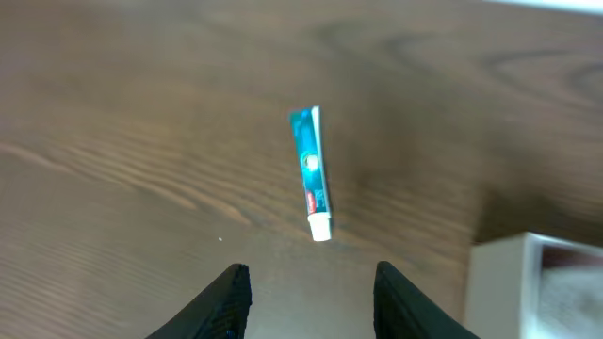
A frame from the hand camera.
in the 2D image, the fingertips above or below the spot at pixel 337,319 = Above.
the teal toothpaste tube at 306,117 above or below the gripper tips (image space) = Above.
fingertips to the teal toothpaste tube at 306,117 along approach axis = 26 cm.
